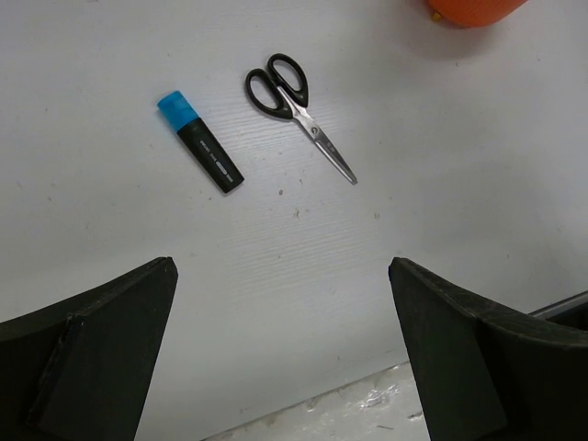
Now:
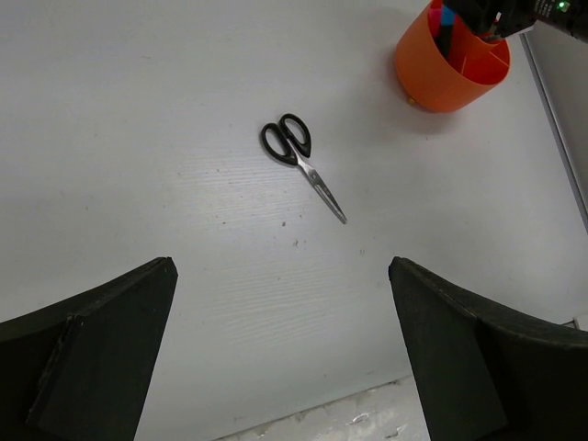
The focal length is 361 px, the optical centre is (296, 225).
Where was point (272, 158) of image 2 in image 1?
[262, 113]
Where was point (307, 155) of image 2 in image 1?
[304, 105]
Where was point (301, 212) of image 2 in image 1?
[301, 176]
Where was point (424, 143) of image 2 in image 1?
[452, 72]
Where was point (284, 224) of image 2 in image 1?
[281, 193]
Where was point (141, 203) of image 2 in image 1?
[110, 186]
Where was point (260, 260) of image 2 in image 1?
[256, 238]
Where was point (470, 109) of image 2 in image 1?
[516, 18]
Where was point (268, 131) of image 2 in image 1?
[254, 80]
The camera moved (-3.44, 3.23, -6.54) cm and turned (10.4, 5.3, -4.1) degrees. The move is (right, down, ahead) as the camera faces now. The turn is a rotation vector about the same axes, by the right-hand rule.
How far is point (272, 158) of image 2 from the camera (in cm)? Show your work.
Match in image 1: (262, 113)
Lens distortion: small
With the camera's turn undone = (262, 113) rotated by (-10.4, -5.3, 4.1) degrees = (235, 178)
Parallax in x = 235 - 272 = -37 px
Pixels from centre = 235 - 296 = -61 px
Depth = (focal length × move right - pixels from centre × move ahead) / parallax = (361 × (-3.44) - (-61) × (-6.54)) / (-37) = (-1241.84 - 398.94) / (-37) = -1640.78 / (-37) = 44.3 cm
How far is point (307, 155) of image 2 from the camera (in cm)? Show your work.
Match in image 1: (304, 105)
Lens distortion: small
With the camera's turn undone = (304, 105) rotated by (-10.4, -5.3, 4.1) degrees = (277, 174)
Parallax in x = 277 - 307 = -30 px
Pixels from centre = 277 - 296 = -19 px
Depth = (focal length × move right - pixels from centre × move ahead) / parallax = (361 × (-3.44) - (-19) × (-6.54)) / (-30) = (-1241.84 - 124.26) / (-30) = -1366.1 / (-30) = 45.5 cm
